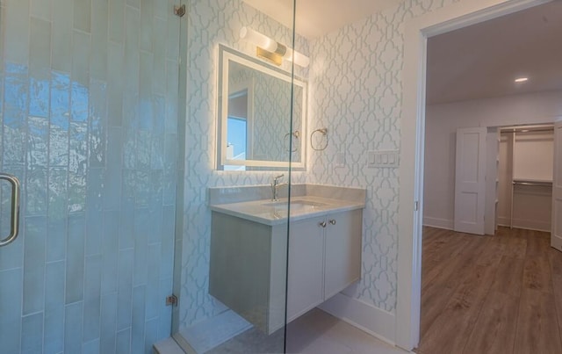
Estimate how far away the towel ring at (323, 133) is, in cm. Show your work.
Edges: (319, 128), (319, 151)
True size ≈ 21.0 cm
Apparent size = 151 − 128 = 23 px
Focal length ≈ 250 px
Distance from the camera = focal length × true size ÷ apparent size = 250 × 21.0 ÷ 23 = 228.3 cm
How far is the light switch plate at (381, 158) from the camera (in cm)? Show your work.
Edges: (367, 158), (399, 158)
True size ≈ 22.7 cm
Apparent size = 399 − 367 = 32 px
Distance from the camera = focal length × true size ÷ apparent size = 250 × 22.7 ÷ 32 = 177.3 cm
